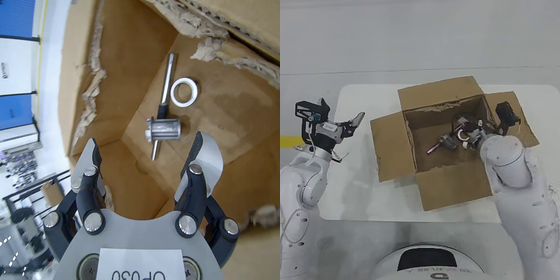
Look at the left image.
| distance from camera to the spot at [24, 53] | 2.2 m. |
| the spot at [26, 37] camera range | 2.0 m. |
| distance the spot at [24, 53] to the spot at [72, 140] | 3.3 m. |
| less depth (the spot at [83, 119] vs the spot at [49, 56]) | The spot at [83, 119]. |
